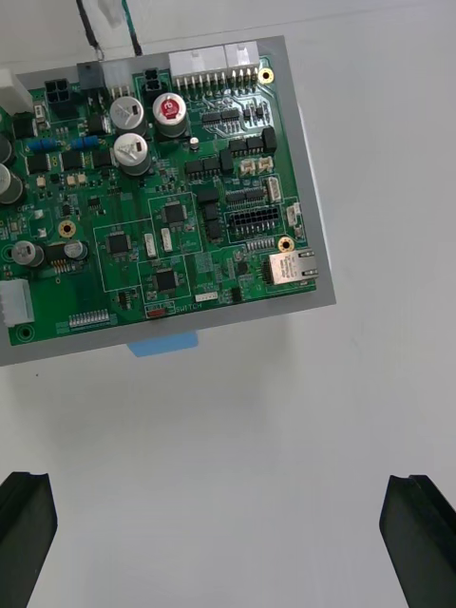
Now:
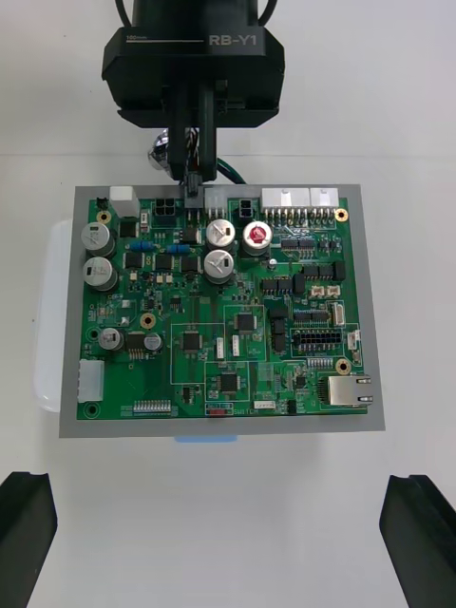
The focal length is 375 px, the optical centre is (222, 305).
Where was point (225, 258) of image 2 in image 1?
[137, 142]
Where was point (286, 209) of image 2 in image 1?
[200, 76]
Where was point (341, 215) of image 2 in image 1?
[266, 76]
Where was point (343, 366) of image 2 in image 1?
[286, 244]
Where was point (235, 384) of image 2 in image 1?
[172, 281]
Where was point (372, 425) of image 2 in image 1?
[323, 299]
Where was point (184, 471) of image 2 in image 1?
[158, 387]
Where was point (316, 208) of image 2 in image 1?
[235, 70]
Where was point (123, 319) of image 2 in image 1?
[40, 231]
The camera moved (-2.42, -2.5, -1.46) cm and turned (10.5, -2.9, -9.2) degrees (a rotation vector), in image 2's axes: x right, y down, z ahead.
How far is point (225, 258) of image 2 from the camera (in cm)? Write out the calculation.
Match in image 1: (137, 142)
Lens distortion: small
Without the rotation = (137, 142) rotated by (-10.5, 2.9, 9.2) degrees = (181, 210)
Disparity in y = 210 - 258 = -48 px
Pixels from centre = 210 - 305 = -95 px
Depth = (focal length * move down - pixels from centre * move ahead) / disparity = (375 * (-2.5) - (-95) * (-1.46)) / (-48) = (-937.5 - 138.7) / (-48) = -1076.2 / (-48) = 22.4 cm
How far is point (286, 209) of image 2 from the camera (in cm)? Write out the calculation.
Match in image 1: (200, 76)
Lens distortion: small
Without the rotation = (200, 76) rotated by (-10.5, 2.9, 9.2) degrees = (249, 162)
Disparity in y = 162 - 209 = -47 px
Pixels from centre = 162 - 305 = -143 px
Depth = (focal length * move down - pixels from centre * move ahead) / disparity = (375 * (-2.5) - (-143) * (-1.46)) / (-47) = (-937.5 - 208.78) / (-47) = -1146.28 / (-47) = 24.4 cm
